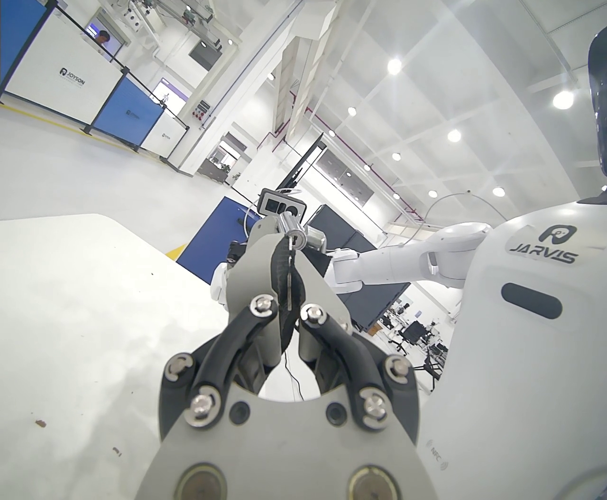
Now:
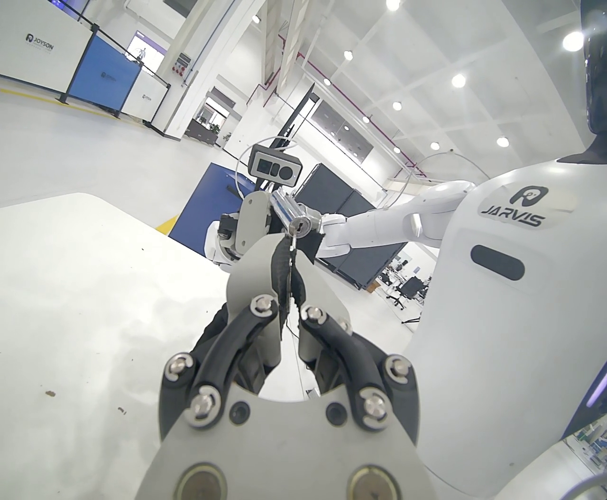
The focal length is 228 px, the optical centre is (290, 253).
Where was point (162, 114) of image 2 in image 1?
[179, 152]
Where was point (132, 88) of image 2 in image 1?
[153, 127]
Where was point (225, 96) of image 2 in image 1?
[238, 141]
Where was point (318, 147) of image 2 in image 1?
[322, 190]
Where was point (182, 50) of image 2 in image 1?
[203, 98]
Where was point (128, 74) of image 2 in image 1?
[151, 114]
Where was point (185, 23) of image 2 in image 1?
[207, 75]
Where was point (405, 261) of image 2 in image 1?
[406, 304]
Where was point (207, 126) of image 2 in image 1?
[219, 165]
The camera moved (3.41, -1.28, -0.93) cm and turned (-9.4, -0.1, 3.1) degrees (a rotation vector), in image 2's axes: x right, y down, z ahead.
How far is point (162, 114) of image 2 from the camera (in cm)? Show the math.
Same point in image 1: (179, 152)
Lens distortion: too large to triangulate
Estimated depth ≈ 469.5 cm
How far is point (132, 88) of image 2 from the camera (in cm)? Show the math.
Same point in image 1: (153, 127)
Lens distortion: too large to triangulate
Estimated depth ≈ 384.8 cm
